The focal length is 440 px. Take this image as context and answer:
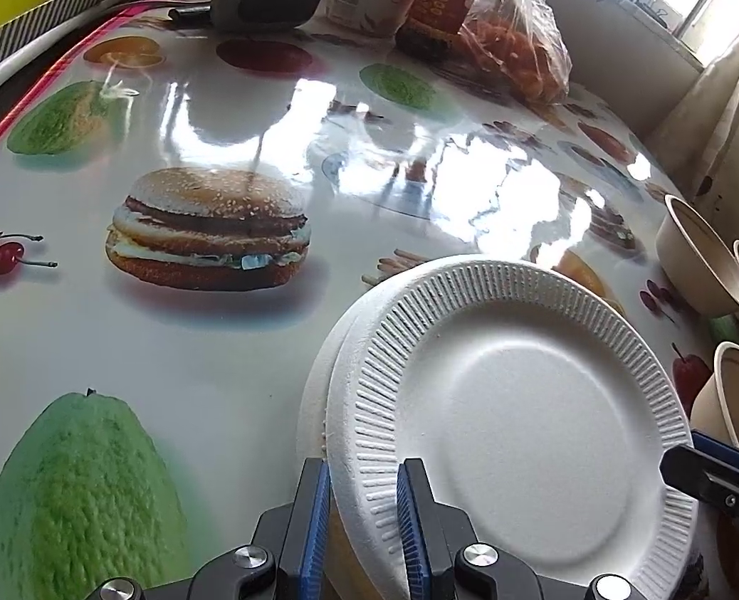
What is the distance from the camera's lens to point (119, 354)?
0.141 metres

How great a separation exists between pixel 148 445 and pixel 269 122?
208 millimetres

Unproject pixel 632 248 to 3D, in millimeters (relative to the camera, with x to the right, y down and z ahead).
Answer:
(227, -52, 330)

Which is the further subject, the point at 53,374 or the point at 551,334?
the point at 551,334

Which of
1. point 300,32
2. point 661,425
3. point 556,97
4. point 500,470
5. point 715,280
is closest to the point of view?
point 500,470

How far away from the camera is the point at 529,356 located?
0.594 ft

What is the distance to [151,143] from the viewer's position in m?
0.214

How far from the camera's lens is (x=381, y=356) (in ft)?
0.475

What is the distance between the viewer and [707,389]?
0.678 feet

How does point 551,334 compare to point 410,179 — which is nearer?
point 551,334

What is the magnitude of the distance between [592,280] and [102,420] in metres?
0.287

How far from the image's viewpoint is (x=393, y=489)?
0.119 meters

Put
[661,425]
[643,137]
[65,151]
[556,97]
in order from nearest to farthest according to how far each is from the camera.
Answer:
[661,425] → [65,151] → [556,97] → [643,137]

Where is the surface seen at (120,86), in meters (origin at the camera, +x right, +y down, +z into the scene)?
(-0.169, -0.155, 0.243)

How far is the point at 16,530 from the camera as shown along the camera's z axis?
90mm

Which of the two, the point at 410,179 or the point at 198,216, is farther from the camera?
the point at 410,179

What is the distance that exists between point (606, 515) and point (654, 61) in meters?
0.902

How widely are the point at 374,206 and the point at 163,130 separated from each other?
0.435 feet

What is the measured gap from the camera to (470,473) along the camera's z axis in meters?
0.139

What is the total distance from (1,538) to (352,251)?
0.190 metres

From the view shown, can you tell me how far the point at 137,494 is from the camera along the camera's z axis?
114 mm

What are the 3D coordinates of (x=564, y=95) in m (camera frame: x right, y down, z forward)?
(0.249, -0.272, 0.483)

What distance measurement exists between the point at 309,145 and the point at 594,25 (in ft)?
2.307
